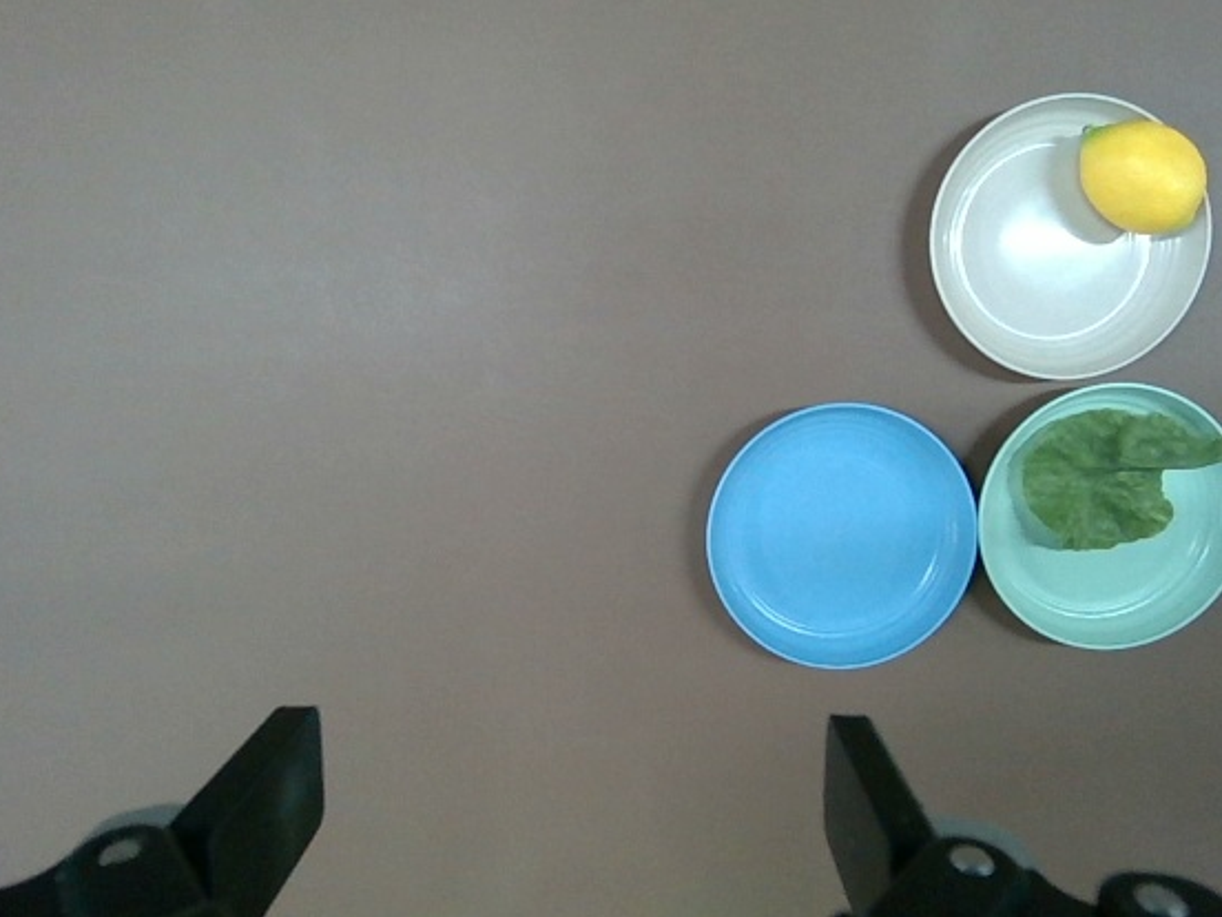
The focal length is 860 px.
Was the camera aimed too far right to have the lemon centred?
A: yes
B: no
B
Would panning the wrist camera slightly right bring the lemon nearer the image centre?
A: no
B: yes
B
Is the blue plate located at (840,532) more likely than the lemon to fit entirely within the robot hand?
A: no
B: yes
A
